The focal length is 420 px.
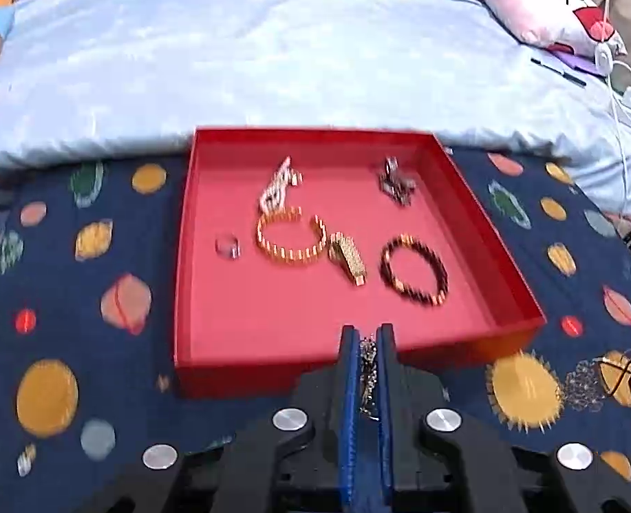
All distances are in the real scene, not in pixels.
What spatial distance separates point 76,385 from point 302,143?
0.956ft

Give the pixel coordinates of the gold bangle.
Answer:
[292, 238]

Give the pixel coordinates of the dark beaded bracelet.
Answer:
(413, 270)

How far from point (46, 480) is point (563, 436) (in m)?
0.350

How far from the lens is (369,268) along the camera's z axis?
0.343m

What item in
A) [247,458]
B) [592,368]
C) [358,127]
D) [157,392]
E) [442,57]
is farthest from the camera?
[442,57]

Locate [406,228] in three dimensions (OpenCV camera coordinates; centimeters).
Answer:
(8.3, -2.6, 38.0)

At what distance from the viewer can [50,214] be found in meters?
0.344

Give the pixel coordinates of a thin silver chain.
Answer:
[367, 379]

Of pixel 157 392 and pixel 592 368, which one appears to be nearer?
pixel 157 392

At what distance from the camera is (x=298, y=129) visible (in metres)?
0.389

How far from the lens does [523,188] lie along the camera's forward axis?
1.487ft

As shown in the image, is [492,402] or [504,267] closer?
[492,402]

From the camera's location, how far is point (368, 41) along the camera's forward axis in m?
0.626

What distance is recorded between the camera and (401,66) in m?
0.573

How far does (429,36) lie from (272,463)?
82.3 centimetres

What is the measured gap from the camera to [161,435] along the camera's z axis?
9.18 inches

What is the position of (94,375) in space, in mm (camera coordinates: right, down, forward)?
(-151, 81, 251)

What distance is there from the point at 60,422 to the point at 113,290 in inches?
4.39

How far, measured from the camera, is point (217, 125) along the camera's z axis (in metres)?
0.398
